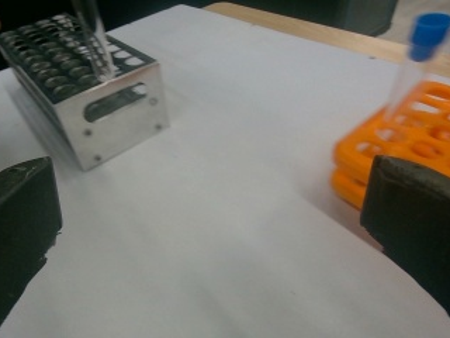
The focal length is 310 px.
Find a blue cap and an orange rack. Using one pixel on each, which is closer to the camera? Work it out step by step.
Blue cap: at (433, 24), depth ≈ 14.9 cm
Orange rack: at (433, 135), depth ≈ 20.8 cm
Compare the depths: 14.9 < 20.8
Closer: blue cap
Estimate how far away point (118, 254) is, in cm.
22.3
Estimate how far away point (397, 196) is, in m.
0.073
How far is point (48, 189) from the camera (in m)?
0.080
